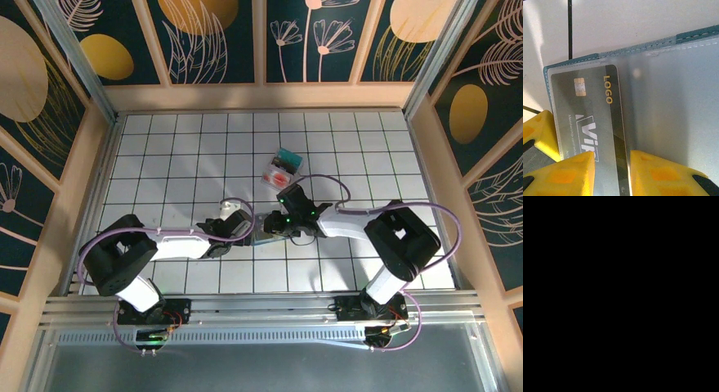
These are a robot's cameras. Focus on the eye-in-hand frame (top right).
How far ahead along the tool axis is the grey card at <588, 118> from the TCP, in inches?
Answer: 0.7
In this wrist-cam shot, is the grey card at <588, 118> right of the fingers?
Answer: No
